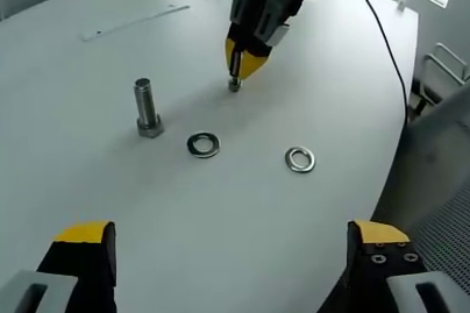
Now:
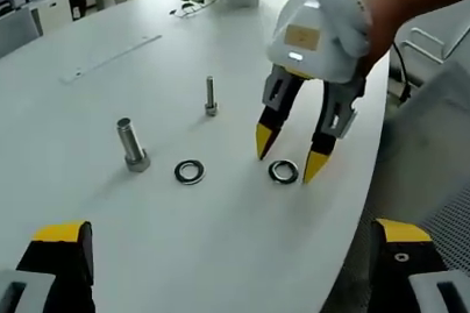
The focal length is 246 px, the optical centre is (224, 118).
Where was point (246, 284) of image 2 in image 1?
[247, 271]
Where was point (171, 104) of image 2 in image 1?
[193, 74]
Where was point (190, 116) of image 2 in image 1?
[211, 89]
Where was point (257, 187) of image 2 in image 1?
[272, 172]
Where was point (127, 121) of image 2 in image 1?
[146, 82]
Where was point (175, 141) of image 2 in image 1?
[192, 111]
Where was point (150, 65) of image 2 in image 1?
[175, 33]
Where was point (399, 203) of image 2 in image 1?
[410, 211]
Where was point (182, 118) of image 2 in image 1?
[202, 89]
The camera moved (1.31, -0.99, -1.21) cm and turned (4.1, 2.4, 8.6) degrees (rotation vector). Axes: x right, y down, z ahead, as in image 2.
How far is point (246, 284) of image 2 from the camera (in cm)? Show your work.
Same point in image 1: (247, 271)
Lens distortion: too large to triangulate
Depth: about 17.8 cm
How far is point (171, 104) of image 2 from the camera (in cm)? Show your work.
Same point in image 1: (193, 74)
Lens distortion: small
Corrected for the turn = (193, 74) rotated by (-4.1, -2.4, -8.6) degrees = (178, 98)
Shift in x = 178 - 171 = 7 px, too small to triangulate
Depth: about 38.6 cm
